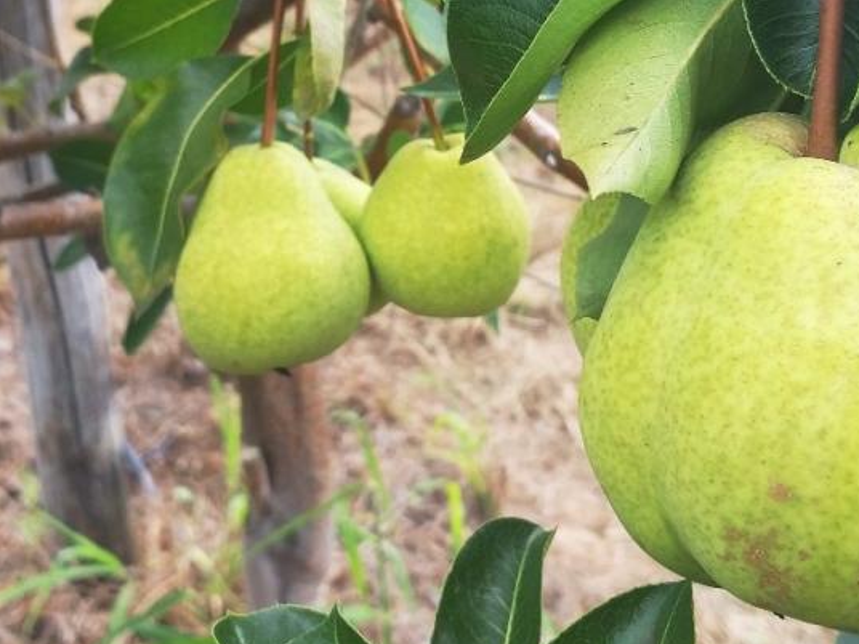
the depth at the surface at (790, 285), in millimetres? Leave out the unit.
280
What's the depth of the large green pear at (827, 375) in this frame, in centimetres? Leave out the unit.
27.4
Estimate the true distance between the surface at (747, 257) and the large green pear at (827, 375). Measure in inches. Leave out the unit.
1.0
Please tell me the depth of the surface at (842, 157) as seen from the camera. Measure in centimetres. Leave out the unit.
29.6
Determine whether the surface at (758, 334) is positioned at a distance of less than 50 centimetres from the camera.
yes
